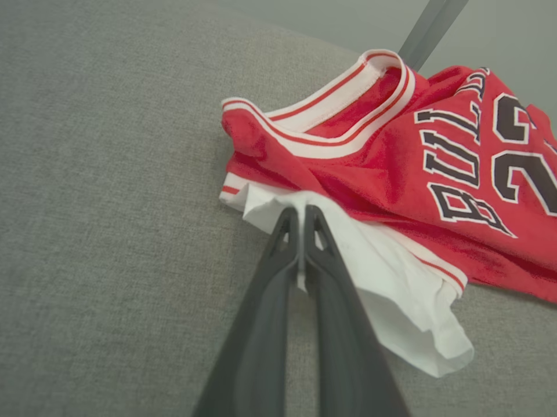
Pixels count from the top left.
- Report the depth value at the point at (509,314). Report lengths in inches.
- about 7.2 inches
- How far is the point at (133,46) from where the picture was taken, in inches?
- about 9.0 inches
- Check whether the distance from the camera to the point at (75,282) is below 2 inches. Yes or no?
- no
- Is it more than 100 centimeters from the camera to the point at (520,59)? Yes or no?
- no
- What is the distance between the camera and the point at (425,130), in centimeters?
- about 17.5 centimeters
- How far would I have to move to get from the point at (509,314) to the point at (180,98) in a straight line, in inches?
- about 10.9 inches
